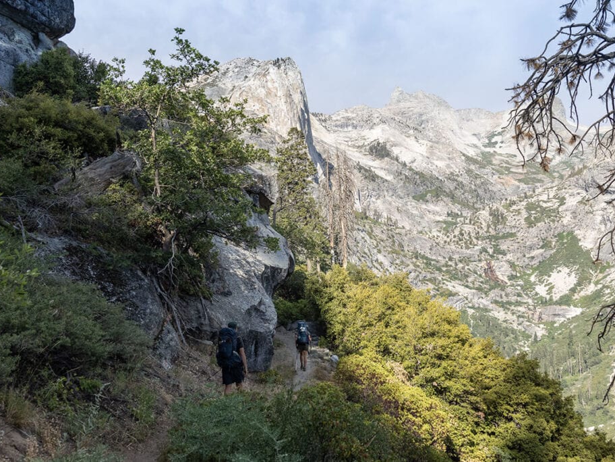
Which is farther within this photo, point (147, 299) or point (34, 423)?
point (147, 299)

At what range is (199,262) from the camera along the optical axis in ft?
36.6

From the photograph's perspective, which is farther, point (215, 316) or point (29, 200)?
point (215, 316)

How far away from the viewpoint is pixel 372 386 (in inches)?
474

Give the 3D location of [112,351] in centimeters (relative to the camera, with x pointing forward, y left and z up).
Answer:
(637, 321, -198)

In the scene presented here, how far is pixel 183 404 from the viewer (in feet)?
19.1

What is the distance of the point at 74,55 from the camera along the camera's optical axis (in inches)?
1009

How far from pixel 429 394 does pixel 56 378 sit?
1332 centimetres

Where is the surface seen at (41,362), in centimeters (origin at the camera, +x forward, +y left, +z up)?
(539, 373, -184)

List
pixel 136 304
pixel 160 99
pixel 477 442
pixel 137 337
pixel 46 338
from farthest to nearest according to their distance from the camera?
1. pixel 477 442
2. pixel 160 99
3. pixel 136 304
4. pixel 137 337
5. pixel 46 338

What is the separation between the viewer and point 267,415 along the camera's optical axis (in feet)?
17.0

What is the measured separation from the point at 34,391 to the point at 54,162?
819cm

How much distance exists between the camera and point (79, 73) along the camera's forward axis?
76.8 feet

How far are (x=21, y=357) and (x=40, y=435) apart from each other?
3.76 ft

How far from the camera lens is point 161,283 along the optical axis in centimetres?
1018

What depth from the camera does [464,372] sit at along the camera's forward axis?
1492 cm

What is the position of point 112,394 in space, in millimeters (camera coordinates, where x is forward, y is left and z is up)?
(5987, 3026, -2521)

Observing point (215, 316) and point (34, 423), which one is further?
point (215, 316)

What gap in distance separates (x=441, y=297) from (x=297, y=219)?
15.4 meters

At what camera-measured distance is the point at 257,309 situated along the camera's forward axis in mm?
12717

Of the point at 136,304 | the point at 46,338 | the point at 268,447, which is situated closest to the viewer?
the point at 268,447

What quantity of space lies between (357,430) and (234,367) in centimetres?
326

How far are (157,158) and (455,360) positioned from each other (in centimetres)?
1325
